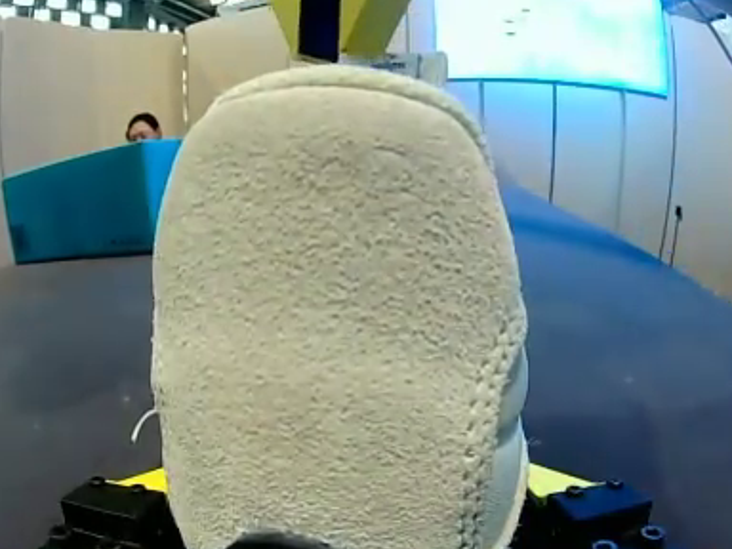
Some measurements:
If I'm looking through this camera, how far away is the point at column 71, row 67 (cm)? 168 cm.
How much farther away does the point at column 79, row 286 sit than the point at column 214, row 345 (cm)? 29 cm.
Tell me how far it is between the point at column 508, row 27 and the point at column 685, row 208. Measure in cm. 151 cm.
